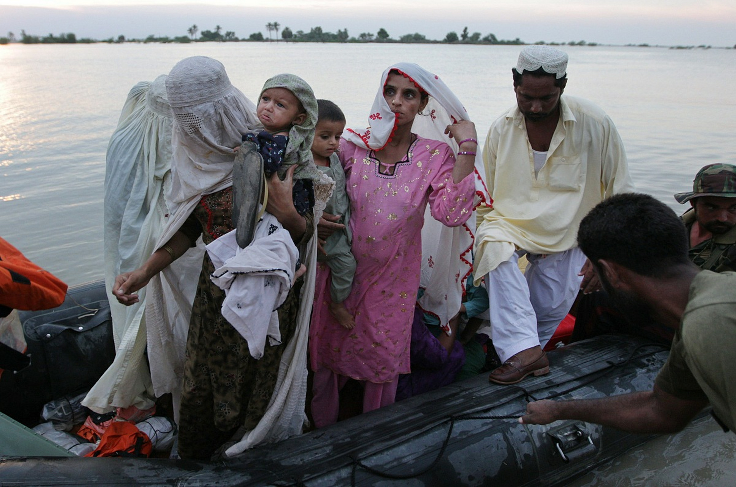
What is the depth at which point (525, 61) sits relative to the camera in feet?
9.51

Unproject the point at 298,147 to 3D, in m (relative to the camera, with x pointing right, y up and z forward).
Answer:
(-0.25, 0.34, 2.08)

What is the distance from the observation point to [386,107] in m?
2.55

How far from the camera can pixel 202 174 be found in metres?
2.17

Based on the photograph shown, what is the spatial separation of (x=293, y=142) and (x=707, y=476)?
2.85 meters

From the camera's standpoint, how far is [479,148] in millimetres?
2682

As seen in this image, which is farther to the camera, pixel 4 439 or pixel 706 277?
pixel 4 439

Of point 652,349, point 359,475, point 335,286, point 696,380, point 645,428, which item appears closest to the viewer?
point 696,380

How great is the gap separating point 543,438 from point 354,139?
1.62 metres

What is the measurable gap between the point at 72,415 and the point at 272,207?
1763 millimetres

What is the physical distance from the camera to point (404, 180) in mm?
2596

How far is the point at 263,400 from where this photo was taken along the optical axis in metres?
2.24

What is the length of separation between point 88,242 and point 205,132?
5811 millimetres

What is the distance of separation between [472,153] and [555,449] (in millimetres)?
1389

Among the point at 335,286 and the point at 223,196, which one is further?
the point at 335,286

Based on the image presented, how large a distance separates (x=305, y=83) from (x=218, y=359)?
1.06m

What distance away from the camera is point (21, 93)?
17.9 m

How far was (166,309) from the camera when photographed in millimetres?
2527

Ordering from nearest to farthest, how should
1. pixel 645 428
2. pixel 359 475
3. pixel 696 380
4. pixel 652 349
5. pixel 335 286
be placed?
pixel 696 380
pixel 645 428
pixel 359 475
pixel 335 286
pixel 652 349

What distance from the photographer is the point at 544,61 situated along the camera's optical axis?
2.86 m

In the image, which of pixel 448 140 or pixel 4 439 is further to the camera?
pixel 448 140

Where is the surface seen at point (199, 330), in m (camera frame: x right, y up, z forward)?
(-0.63, -0.33, 2.19)

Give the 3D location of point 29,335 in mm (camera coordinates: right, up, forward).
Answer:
(-1739, -472, 2986)
